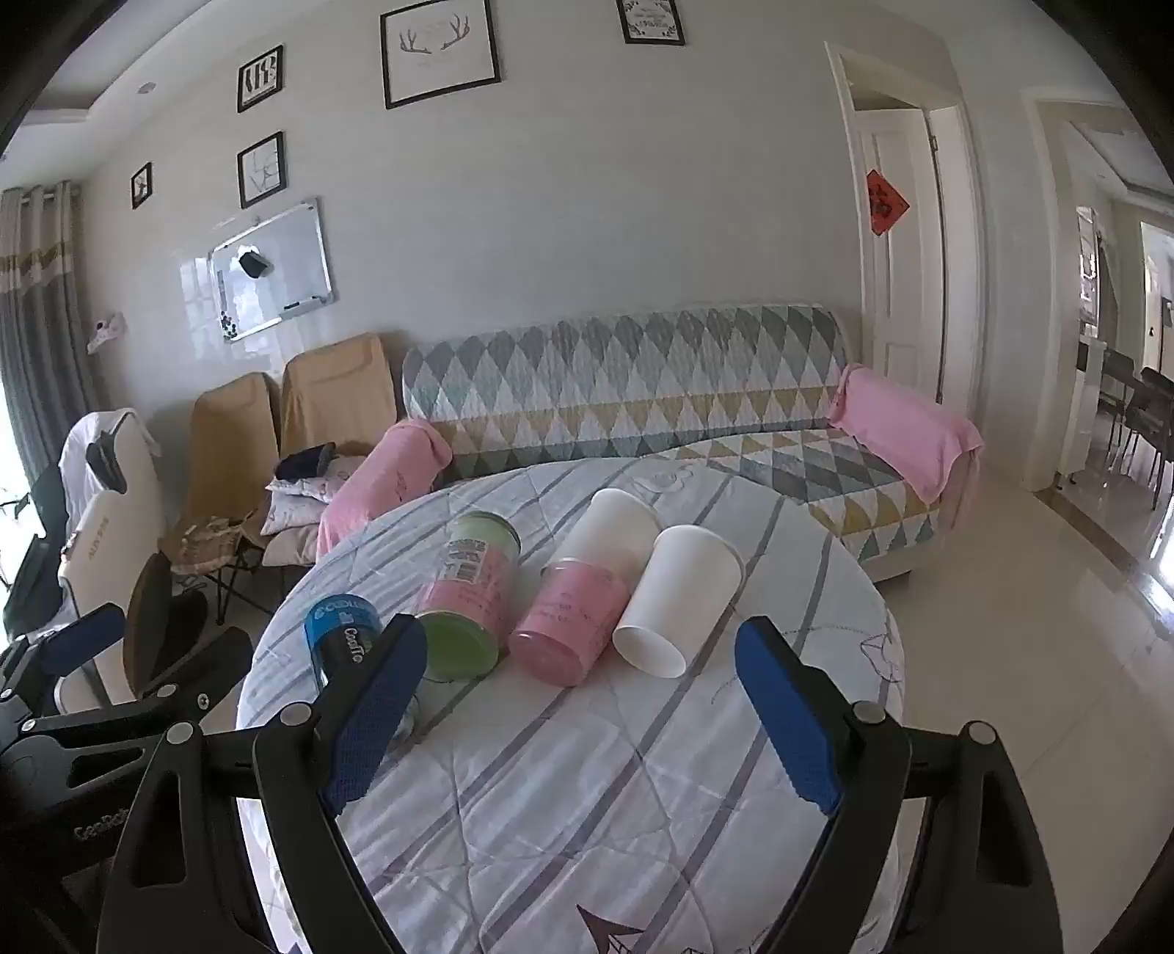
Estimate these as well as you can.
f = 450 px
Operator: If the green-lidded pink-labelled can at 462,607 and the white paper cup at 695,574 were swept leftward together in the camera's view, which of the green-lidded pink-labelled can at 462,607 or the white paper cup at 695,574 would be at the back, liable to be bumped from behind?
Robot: the white paper cup
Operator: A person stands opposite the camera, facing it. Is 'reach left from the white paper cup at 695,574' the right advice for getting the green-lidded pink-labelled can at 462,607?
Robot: no
